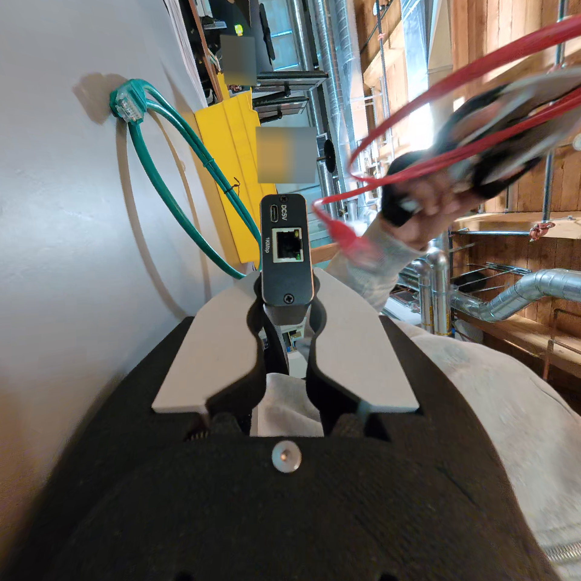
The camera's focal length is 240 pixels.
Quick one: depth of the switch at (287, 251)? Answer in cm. 10.5
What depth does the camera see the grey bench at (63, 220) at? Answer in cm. 7.8
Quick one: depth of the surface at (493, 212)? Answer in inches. 113.5
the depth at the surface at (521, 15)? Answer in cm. 215.9
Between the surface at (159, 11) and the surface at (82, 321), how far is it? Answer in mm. 502
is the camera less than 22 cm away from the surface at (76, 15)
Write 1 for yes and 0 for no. 1
